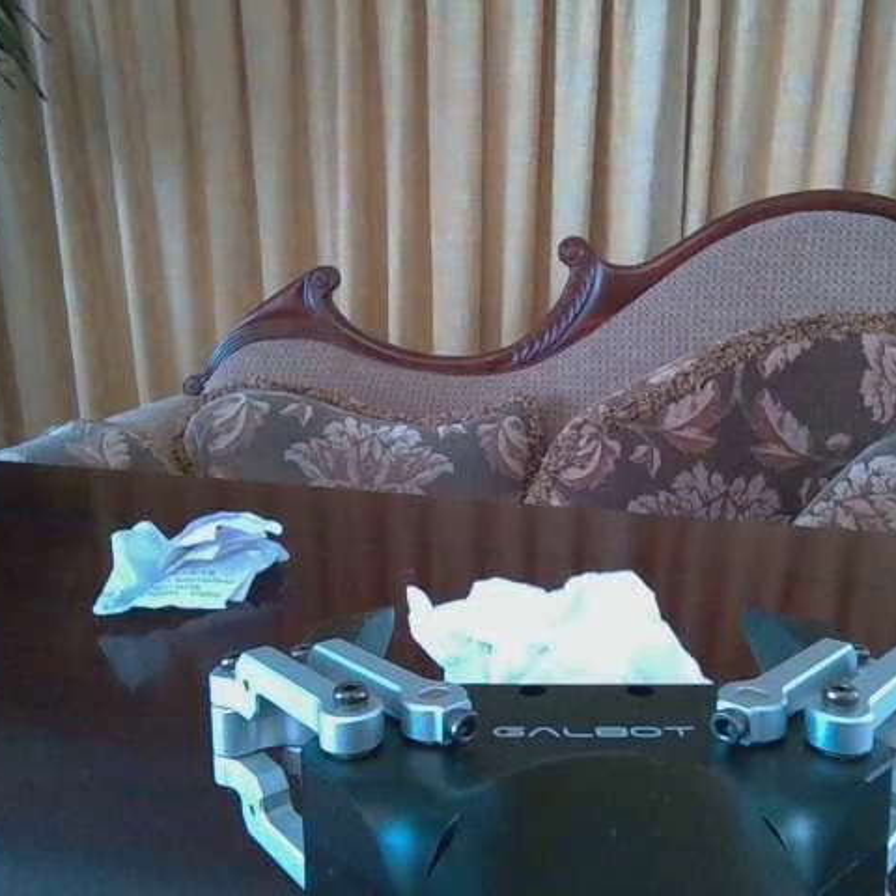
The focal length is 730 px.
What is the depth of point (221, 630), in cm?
27.7
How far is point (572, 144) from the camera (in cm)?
193.0
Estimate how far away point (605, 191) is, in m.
1.960
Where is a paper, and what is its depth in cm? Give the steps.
Pixel: (208, 568)
Endpoints: (112, 566), (287, 557)
Apparent span = √((287 - 112)² + (566 - 557)²) = 175 px
Physical span ≈ 7.2 cm
Distance from the camera = focal length × physical span / apparent span = 730 × 7.2 / 175 = 30.0 cm
